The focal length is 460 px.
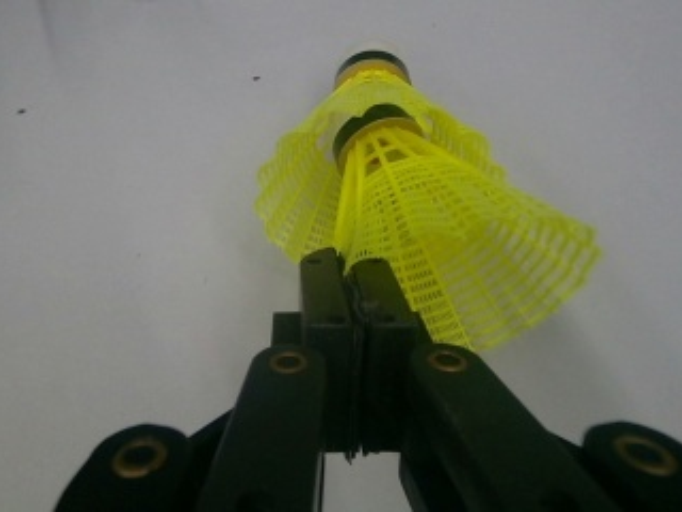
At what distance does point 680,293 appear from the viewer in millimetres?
159

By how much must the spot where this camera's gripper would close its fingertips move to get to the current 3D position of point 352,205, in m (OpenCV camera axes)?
(0.004, -0.019, 0.005)

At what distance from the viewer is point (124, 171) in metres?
0.166

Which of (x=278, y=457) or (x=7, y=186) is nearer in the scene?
(x=278, y=457)

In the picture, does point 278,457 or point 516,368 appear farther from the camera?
point 516,368

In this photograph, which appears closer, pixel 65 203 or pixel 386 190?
pixel 386 190

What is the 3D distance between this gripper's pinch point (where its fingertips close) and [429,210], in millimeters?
27

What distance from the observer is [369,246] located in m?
0.110

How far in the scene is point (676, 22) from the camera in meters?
0.203

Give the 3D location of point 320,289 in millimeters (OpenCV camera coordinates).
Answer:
(-4, 6, 88)

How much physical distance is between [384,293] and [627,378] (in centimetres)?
10.4

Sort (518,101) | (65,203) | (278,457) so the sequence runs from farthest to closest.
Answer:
(518,101) → (65,203) → (278,457)

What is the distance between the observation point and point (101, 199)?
0.531 ft

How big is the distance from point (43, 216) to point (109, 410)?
7.5 cm

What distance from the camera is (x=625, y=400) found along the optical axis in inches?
5.71

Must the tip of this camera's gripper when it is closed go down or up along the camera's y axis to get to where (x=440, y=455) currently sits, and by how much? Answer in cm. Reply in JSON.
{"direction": "down", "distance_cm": 2.0}

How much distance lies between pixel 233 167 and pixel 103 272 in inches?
2.31

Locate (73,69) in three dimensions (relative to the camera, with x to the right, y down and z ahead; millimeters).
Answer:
(-112, -78, 183)

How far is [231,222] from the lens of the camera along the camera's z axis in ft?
0.527

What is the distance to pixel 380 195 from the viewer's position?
0.110m

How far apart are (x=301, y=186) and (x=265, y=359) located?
93 millimetres

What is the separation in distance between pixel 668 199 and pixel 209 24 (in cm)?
19.0

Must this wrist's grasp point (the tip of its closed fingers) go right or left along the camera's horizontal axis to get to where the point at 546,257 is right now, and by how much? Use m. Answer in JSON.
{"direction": "right", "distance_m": 0.067}

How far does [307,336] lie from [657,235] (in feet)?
0.479

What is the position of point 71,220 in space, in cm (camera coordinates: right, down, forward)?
(-9.7, -1.3, 15.8)

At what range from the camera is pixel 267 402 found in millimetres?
61

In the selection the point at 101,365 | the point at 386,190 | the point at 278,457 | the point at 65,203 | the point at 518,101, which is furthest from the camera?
the point at 518,101
